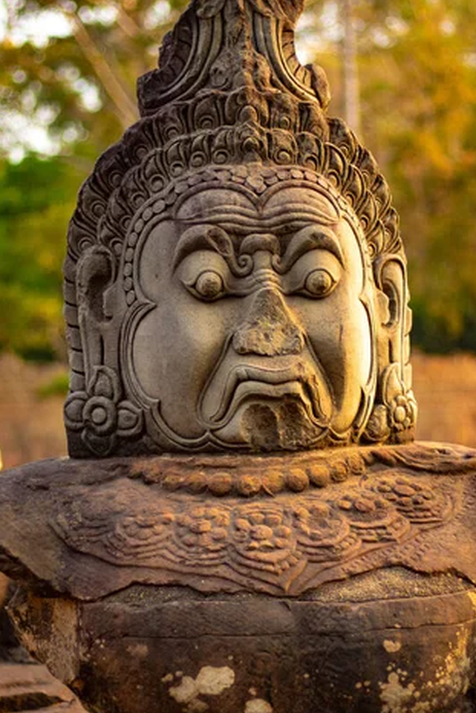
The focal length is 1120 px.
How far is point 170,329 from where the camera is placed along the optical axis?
3.32 metres

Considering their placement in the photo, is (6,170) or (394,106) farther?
(394,106)

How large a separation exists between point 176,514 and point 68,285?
3.15 feet

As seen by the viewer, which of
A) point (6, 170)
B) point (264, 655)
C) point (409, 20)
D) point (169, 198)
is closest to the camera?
point (264, 655)

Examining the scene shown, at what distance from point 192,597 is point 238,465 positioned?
464mm

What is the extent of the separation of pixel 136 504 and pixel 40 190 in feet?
43.2

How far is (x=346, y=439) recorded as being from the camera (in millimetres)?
3433

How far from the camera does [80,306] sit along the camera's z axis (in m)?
3.59

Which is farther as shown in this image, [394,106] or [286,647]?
[394,106]

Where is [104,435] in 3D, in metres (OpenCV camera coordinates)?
(-0.41, 0.24, 3.48)

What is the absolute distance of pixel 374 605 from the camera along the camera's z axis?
9.56 feet

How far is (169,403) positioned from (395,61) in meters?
17.7

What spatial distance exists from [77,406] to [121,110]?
10.4 metres

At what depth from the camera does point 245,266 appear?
3.33 metres

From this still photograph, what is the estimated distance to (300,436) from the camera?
330 cm

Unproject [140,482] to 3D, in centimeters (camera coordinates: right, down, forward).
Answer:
(-29, 37, 327)

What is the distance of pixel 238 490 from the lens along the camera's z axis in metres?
3.15

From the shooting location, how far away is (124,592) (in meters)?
2.96

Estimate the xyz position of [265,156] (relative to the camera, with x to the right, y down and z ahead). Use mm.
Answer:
(85, -619, 3471)

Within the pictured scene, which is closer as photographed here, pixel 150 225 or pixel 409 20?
pixel 150 225

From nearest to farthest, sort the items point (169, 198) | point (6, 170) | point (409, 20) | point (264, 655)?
point (264, 655) < point (169, 198) < point (6, 170) < point (409, 20)

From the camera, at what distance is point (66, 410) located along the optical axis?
3.57m

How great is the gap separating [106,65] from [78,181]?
3.53 meters
